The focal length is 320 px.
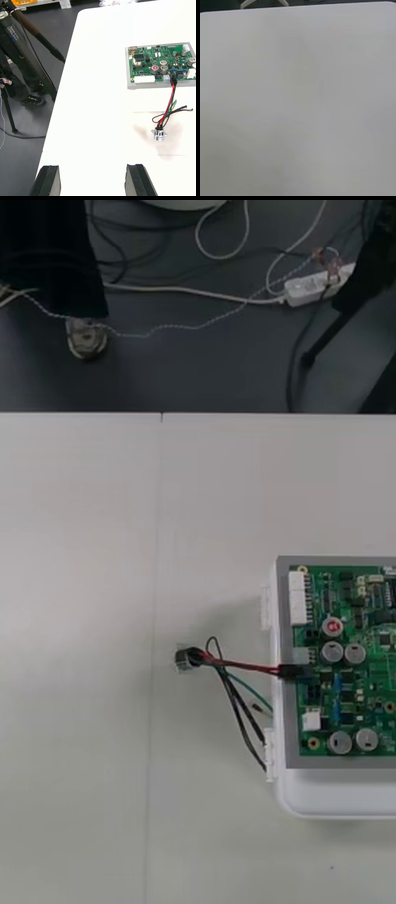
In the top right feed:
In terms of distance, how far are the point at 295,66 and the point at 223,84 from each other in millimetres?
199

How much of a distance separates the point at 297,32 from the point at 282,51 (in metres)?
0.119

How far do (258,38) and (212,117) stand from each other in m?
0.373

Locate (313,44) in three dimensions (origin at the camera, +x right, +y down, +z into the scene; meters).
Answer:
(0.045, -0.151, 0.990)

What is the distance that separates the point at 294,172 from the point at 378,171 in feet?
0.518

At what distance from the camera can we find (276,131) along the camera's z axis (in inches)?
27.48

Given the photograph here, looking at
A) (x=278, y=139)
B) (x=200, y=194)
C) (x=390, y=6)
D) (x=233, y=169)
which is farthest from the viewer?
(x=390, y=6)

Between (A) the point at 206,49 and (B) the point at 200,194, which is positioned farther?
(A) the point at 206,49

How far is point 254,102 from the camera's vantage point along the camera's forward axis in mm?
785

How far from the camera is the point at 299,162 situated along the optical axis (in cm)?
62.6

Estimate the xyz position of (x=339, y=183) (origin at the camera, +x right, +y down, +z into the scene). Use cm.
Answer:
(7.6, 15.6, 57.7)

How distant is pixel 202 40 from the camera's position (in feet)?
3.474

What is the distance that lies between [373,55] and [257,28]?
0.392 m

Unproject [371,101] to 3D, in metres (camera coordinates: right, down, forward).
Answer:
(0.169, 0.011, 0.763)

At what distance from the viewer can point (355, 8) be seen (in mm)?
1174

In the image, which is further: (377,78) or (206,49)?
(206,49)

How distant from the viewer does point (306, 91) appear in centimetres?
80.9

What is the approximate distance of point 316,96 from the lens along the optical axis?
789mm

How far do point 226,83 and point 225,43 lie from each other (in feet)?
0.708

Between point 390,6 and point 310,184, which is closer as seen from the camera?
point 310,184

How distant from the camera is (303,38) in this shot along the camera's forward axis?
1.021 metres

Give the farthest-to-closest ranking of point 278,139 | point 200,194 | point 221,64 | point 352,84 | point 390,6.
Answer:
point 390,6 → point 221,64 → point 352,84 → point 278,139 → point 200,194

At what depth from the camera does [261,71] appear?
2.918 ft
